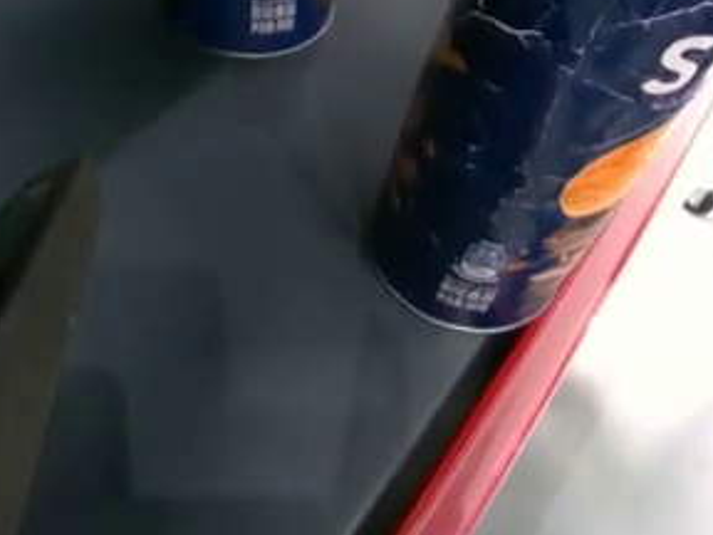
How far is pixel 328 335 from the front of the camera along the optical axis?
0.250 meters

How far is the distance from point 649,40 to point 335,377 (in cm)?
13.1

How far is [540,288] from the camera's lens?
0.805 ft

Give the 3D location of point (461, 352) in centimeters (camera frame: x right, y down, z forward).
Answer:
(3.3, 2.6, 25.4)

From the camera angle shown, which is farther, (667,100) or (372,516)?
(372,516)

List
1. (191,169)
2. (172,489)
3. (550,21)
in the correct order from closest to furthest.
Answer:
(550,21), (172,489), (191,169)

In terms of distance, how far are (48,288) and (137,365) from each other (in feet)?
0.445

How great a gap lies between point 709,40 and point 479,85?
0.055 metres

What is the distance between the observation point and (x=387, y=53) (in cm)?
31.5

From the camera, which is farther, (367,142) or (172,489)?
(367,142)

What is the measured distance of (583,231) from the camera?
0.223 meters

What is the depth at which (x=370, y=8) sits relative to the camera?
1.070 ft

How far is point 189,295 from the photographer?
0.250 metres

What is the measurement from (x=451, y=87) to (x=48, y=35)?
17.1 cm

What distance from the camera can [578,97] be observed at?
18.1cm

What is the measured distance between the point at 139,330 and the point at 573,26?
0.489 ft

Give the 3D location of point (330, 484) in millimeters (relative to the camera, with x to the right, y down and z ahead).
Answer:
(-7, 59, 226)

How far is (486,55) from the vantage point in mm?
190

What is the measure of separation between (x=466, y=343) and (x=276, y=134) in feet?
0.328

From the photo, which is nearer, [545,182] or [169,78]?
[545,182]

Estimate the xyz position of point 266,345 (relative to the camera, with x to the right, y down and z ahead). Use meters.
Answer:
(-0.027, 0.023, 0.245)

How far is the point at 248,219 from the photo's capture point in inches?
10.50

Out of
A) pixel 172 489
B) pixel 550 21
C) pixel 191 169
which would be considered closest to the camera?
pixel 550 21
